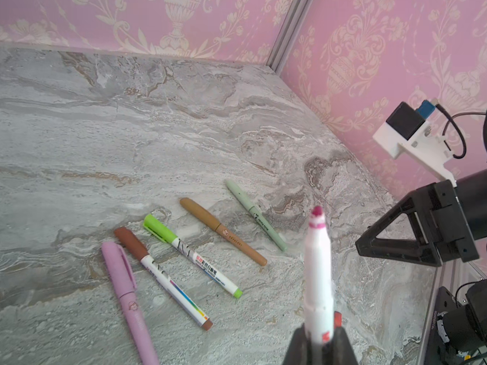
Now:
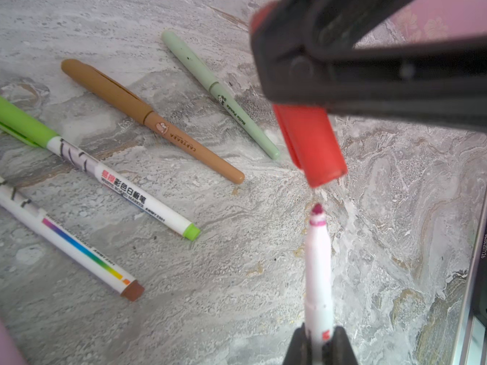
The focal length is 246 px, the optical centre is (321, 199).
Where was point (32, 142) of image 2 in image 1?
[164, 240]
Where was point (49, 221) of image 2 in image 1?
[172, 281]
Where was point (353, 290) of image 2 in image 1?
hidden
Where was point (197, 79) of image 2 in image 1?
[242, 204]
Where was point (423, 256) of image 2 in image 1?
[384, 323]
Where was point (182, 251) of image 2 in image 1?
[231, 304]
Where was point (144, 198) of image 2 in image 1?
[215, 271]
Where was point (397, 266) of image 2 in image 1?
[365, 328]
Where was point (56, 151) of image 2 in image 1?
[176, 245]
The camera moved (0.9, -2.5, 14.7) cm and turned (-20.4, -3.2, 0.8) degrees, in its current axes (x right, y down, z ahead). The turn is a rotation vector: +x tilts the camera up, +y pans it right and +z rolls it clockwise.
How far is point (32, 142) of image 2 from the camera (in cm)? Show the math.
Same point in image 1: (164, 240)
Lens distortion: small
Without the rotation = (164, 240) rotated by (20.4, 3.2, -0.8) degrees = (182, 154)
Disparity in x = 182 - 32 = 150 px
Pixels from centre = 182 - 321 = -139 px
Depth = (focal length × move right - pixels from centre × move ahead) / disparity = (246 × 0.9 - (-139) × 14.7) / 150 = (221.4 - (-2043.3)) / 150 = 2264.7 / 150 = 15.1 cm
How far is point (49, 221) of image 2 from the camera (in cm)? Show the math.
Same point in image 1: (172, 281)
Lens distortion: small, but non-square pixels can throw off triangulation
Estimated depth ≈ 13.7 cm
